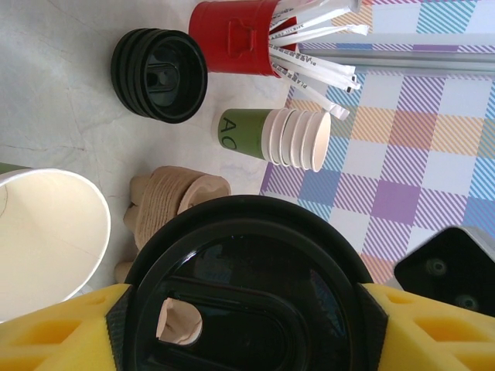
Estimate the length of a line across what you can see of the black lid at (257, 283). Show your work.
Actual size ≈ 6.8 cm
Opposite edges: (129, 282), (356, 284)
Size in pixels = sqrt((356 - 129)^2 + (284 - 282)^2) = 227 px
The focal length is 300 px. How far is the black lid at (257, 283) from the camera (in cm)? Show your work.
Distance from the camera = focal length * actual size / size in pixels = 300 * 6.8 / 227 = 9.0 cm
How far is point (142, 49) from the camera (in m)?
0.276
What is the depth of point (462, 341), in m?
0.062
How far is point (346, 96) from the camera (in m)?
0.781
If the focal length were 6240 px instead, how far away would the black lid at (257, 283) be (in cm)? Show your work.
Distance from the camera = focal length * actual size / size in pixels = 6240 * 6.8 / 227 = 186.9 cm
